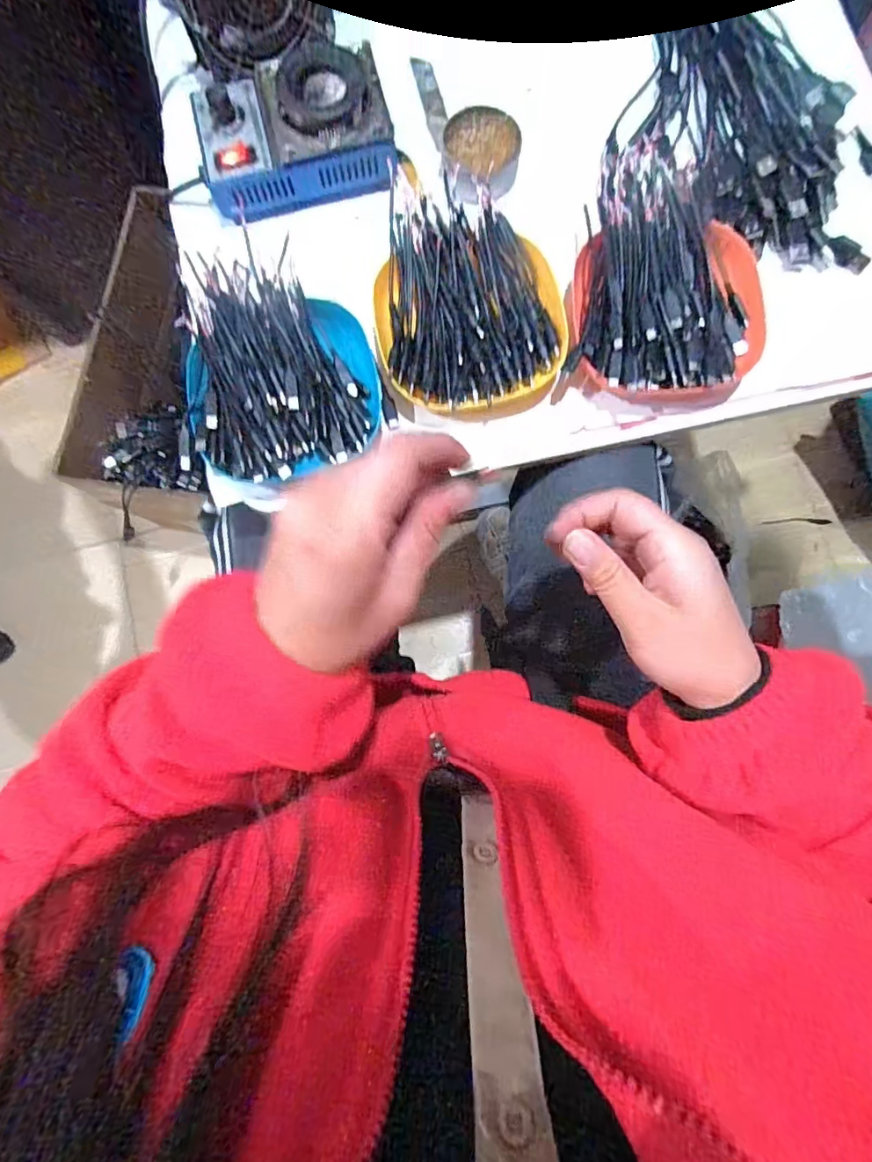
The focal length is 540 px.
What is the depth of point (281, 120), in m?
0.398
